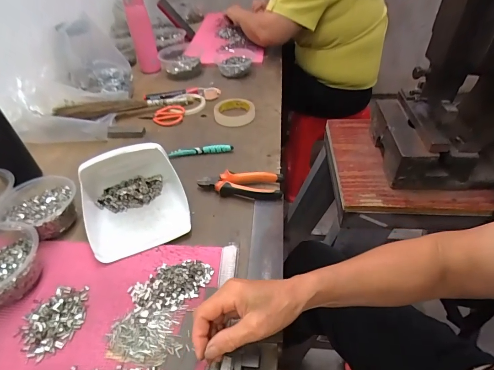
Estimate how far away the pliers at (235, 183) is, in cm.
54.9
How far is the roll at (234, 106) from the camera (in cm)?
74.5
